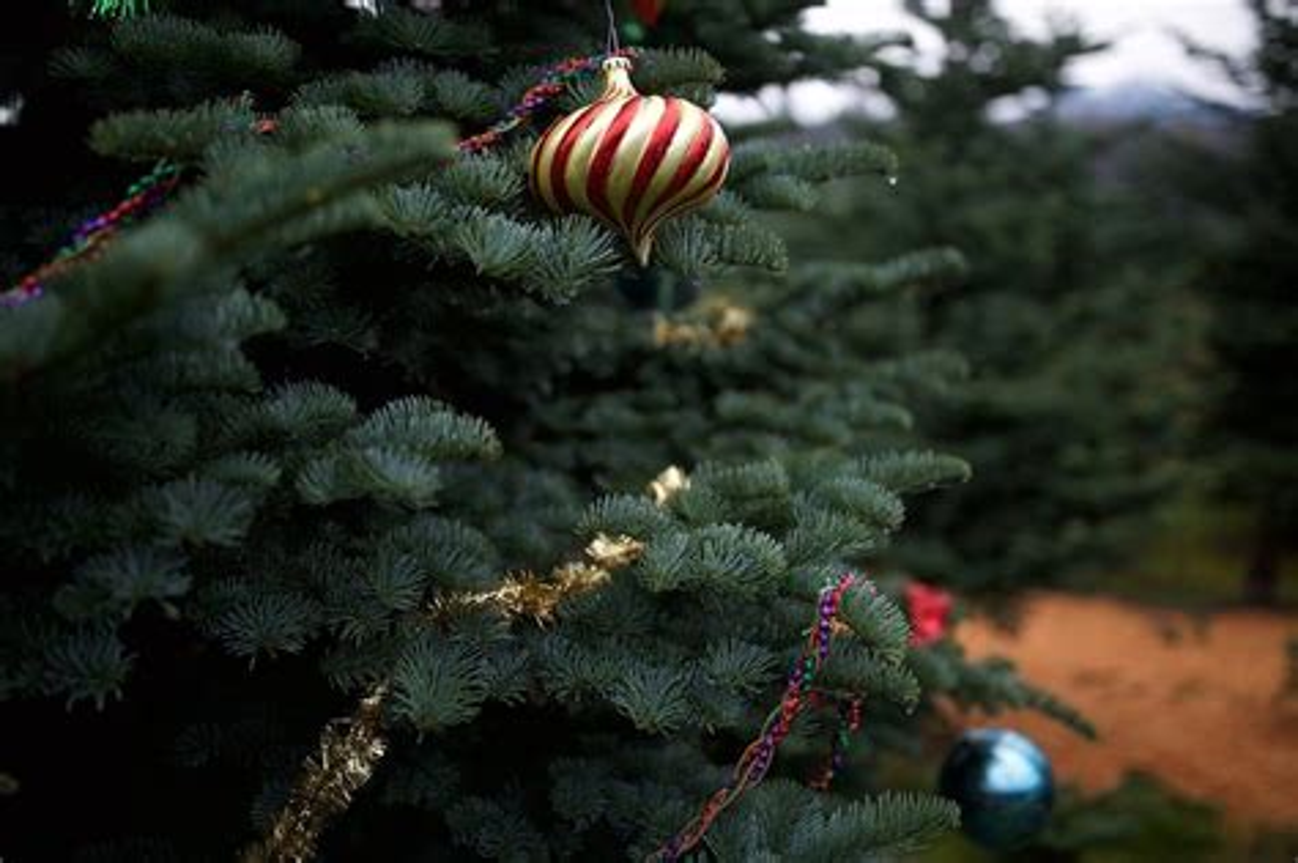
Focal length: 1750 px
the blue ball ornament at 998,787–the red and gold striped ornament at 631,160 distance: 47.2 cm
the red and gold striped ornament at 631,160 range from camera: 71.0 cm
distance camera to the blue ball ornament at 998,787: 99.7 cm
the surface at 110,412 distance from viewpoint: 65.7 cm
the surface at 250,620–the surface at 121,283 distance: 16.2 cm
nearer item, the surface at 121,283 vs the surface at 250,620: the surface at 121,283
